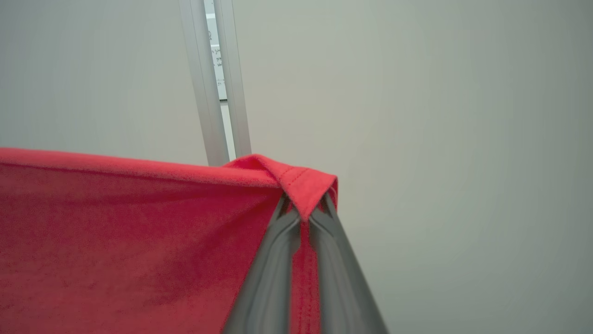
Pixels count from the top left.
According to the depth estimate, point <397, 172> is 18.1 inches from the camera.
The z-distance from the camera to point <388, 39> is 15.6 inches.
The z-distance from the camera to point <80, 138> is 16.0 inches.
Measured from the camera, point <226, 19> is 15.0 inches away.
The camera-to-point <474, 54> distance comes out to 16.1 inches.
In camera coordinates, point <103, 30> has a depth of 14.5 inches.
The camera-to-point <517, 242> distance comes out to 20.3 inches.
